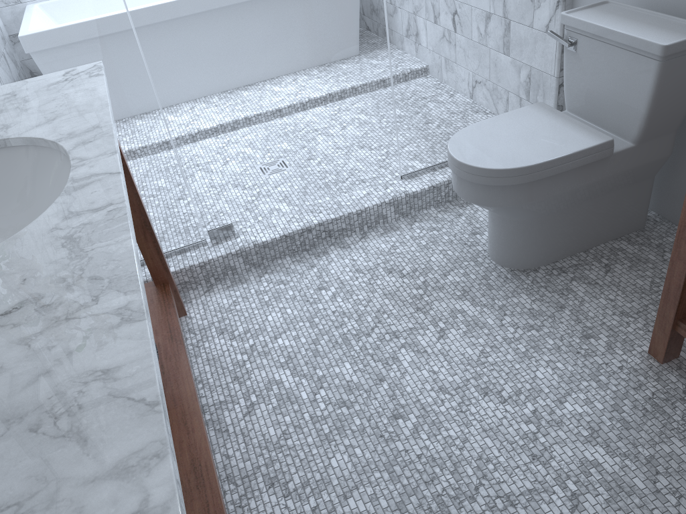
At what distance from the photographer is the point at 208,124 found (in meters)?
4.49

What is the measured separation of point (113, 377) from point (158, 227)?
11.6 ft

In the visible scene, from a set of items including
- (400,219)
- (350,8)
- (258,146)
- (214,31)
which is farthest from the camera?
(350,8)

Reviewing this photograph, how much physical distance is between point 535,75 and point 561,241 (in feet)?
10.2

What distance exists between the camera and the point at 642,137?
1824 millimetres

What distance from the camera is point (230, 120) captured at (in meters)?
4.48

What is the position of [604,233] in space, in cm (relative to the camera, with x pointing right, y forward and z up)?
(92, 209, 8)

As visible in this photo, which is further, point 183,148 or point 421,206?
point 183,148

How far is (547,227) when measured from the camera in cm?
197

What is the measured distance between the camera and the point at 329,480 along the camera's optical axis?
1.52m

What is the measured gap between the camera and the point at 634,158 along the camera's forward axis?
1.87 metres

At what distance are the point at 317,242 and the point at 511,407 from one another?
1.02 metres

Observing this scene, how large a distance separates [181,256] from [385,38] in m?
3.81

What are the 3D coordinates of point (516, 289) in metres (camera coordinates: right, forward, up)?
(0.58, 1.99, -0.11)

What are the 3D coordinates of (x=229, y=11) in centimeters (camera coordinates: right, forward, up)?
(-89, 466, 193)

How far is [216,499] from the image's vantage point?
1.33 metres

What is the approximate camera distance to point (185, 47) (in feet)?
15.3

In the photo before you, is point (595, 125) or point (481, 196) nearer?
point (481, 196)

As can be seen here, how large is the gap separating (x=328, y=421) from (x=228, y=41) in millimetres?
3841

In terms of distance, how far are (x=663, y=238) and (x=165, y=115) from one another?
378cm

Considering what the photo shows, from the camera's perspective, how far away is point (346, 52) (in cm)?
507

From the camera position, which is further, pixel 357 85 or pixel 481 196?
pixel 357 85

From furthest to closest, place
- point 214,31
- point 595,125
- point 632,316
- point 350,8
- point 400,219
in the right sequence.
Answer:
point 350,8
point 214,31
point 400,219
point 595,125
point 632,316
